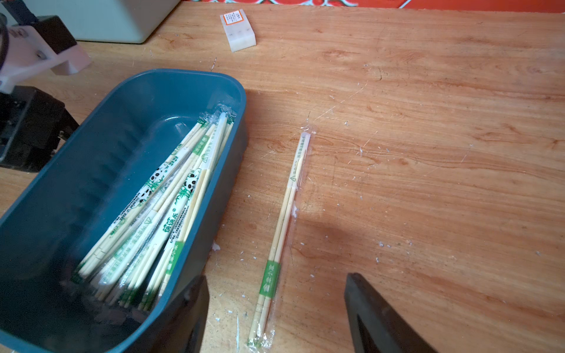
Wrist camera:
finger alignment to the small white block = 79 mm left / 153 mm up
the small white block along-axis offset from the jaw tips = 382 mm
